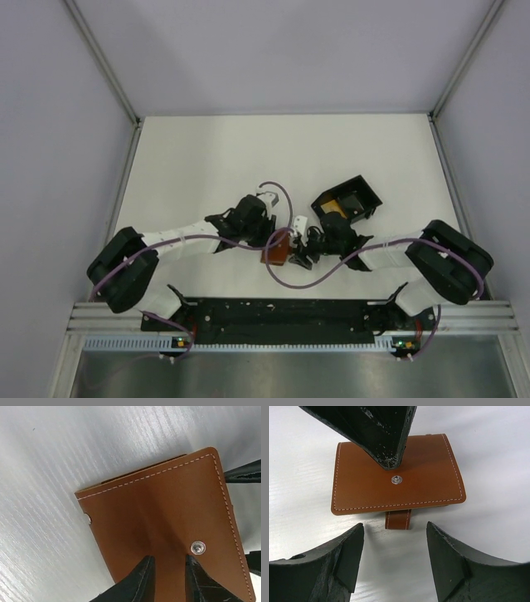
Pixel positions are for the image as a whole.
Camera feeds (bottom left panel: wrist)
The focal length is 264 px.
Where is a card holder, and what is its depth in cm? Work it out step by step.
Position in the image: (164, 508)
Endpoints: (107, 567), (235, 523)
Size in the image = √((235 − 107)² + (567 − 523)²) = 135 px
Actual size ≈ 7.8 cm
Depth = focal length × actual size ÷ size in the image = 264 × 7.8 ÷ 135 = 15.3 cm
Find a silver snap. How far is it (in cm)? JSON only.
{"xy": [197, 546], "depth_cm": 15.5}
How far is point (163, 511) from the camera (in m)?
0.145
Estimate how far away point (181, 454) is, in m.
0.167
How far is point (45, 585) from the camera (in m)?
0.158
